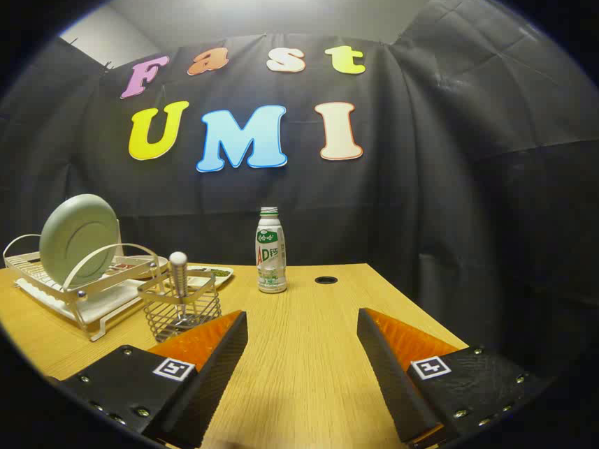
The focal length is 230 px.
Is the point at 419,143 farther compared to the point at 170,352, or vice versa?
the point at 419,143

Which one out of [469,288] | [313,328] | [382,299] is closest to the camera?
[313,328]

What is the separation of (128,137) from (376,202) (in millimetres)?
1121

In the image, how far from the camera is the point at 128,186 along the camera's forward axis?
75.6 cm

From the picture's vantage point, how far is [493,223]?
498 mm

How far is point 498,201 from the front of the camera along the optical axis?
0.476m

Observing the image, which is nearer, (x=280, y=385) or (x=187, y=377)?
(x=187, y=377)

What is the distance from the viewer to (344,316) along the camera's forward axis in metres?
0.332

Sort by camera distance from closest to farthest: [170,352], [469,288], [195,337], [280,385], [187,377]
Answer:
[187,377]
[170,352]
[195,337]
[280,385]
[469,288]

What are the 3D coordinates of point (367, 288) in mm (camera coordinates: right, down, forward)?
(147, 159, 461)

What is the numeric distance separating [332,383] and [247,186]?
739 mm

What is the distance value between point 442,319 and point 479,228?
373mm

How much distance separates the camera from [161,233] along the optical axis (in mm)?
773

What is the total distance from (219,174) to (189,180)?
0.414 ft

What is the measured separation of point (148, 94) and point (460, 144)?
135.6 cm

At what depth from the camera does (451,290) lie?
0.608 metres

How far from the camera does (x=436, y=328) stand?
247 millimetres

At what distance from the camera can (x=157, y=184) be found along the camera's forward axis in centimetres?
76.9

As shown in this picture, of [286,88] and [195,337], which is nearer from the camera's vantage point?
[195,337]

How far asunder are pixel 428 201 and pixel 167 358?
2.799ft

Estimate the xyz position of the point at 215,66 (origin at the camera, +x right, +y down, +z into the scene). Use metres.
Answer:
(-0.405, -0.849, 0.771)

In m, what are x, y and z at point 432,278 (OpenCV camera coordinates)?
(0.460, 0.219, 0.683)

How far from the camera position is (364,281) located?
516 mm
